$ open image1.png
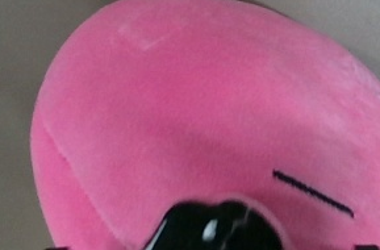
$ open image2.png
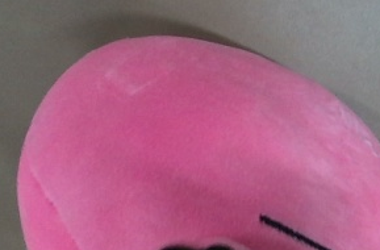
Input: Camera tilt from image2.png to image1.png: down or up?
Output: down
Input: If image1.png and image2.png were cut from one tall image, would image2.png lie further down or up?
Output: up
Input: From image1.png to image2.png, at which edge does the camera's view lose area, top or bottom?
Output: bottom
